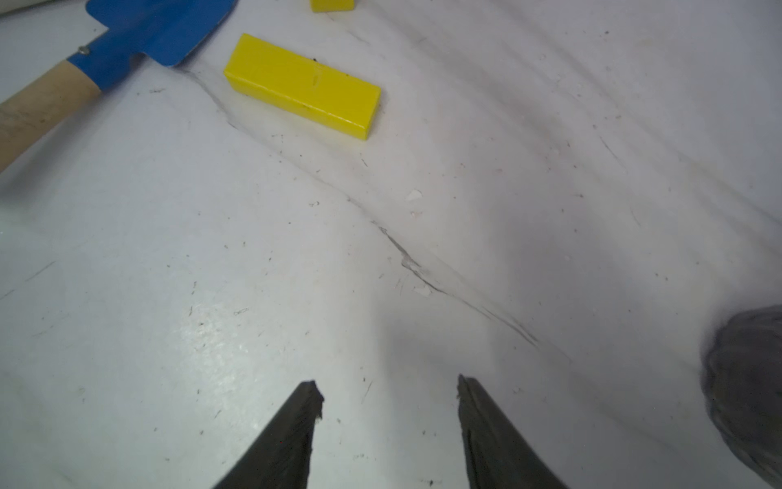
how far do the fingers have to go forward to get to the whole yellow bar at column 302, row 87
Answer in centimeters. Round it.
Still 13 cm.
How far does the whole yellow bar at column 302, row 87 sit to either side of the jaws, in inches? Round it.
2 in to the left, roughly.
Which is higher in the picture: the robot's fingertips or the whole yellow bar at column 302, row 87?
In the picture, the whole yellow bar at column 302, row 87 appears higher than the robot's fingertips.
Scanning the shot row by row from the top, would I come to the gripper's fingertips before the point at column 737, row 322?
No.
